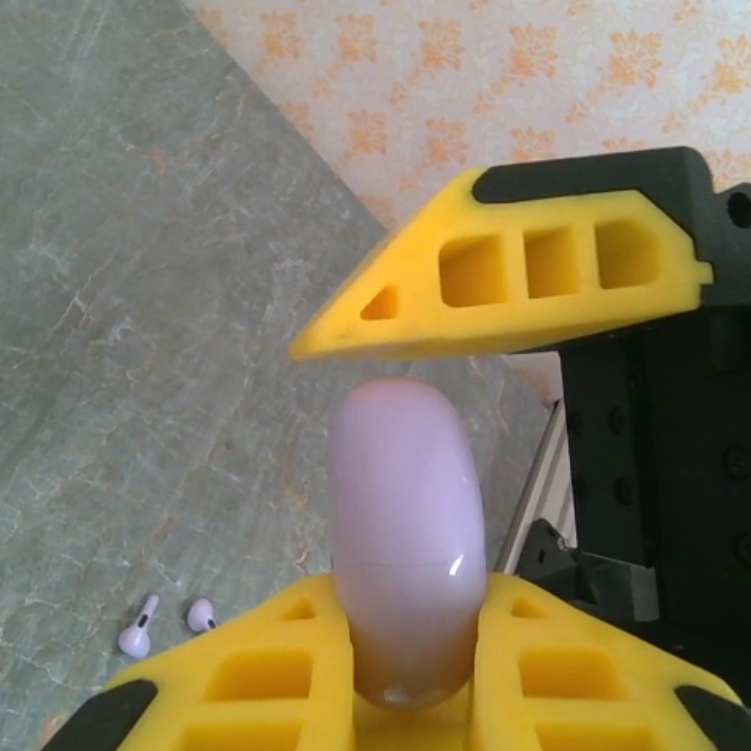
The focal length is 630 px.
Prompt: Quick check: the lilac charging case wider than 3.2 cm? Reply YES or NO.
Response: NO

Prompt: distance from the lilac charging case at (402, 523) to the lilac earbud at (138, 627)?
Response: 29.6 cm

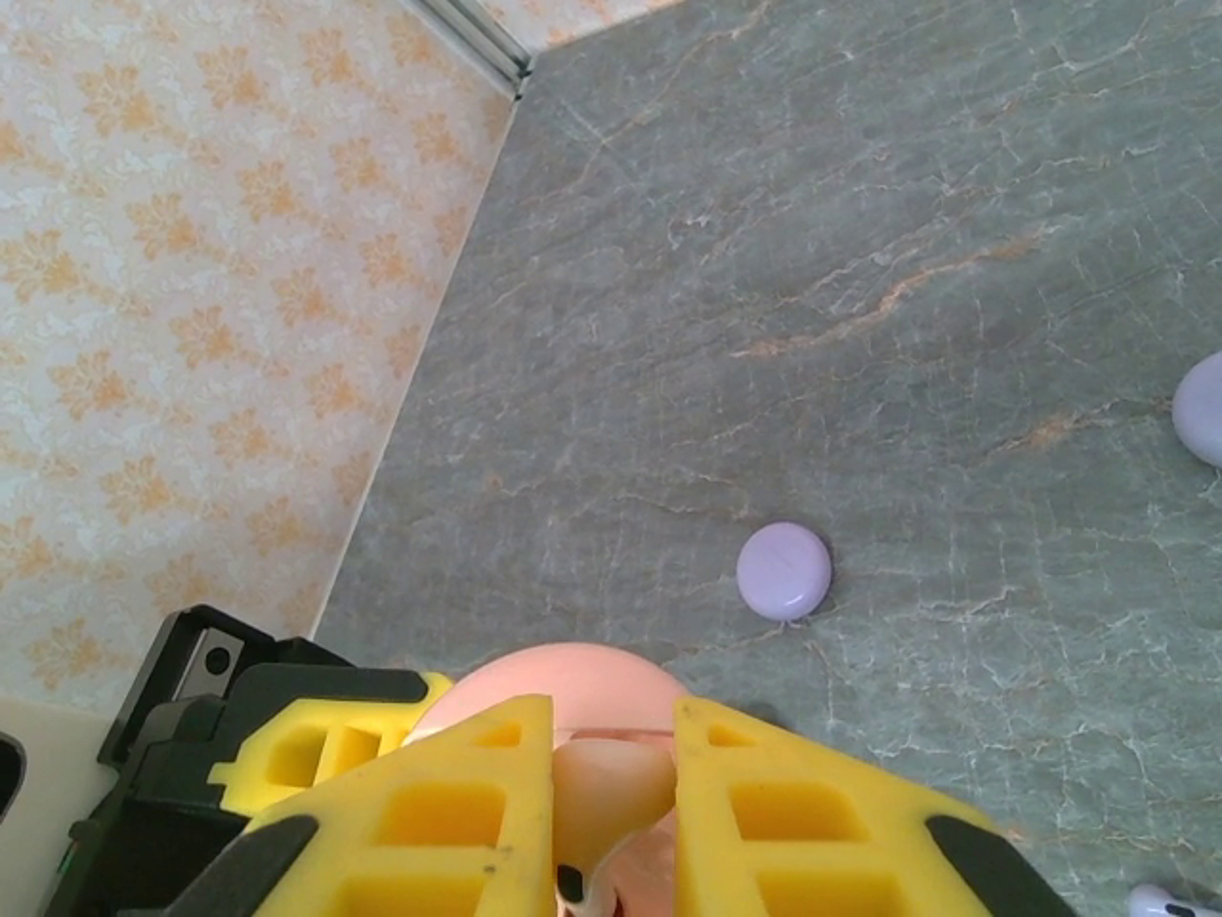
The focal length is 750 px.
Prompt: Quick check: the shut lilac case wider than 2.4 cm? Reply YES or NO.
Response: YES

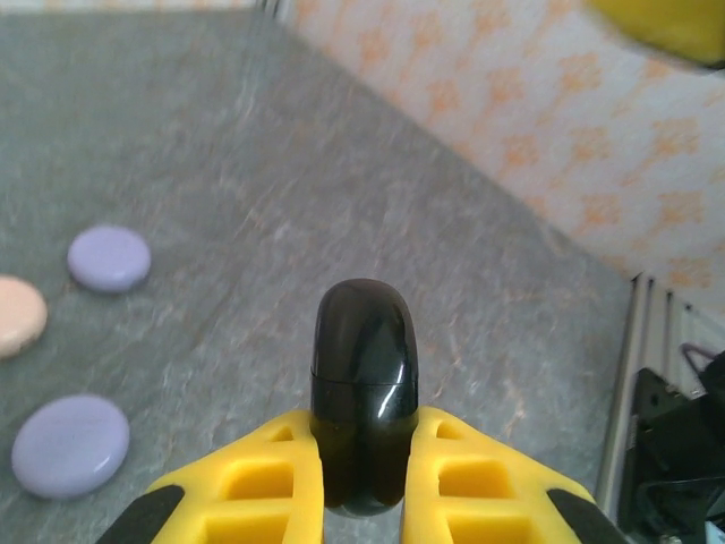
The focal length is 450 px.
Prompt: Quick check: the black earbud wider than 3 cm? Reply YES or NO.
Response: NO

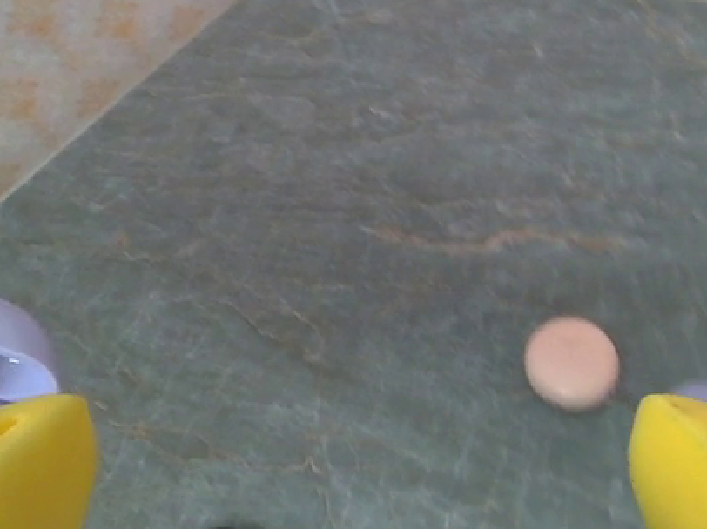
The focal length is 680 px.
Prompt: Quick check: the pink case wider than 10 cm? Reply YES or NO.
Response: NO

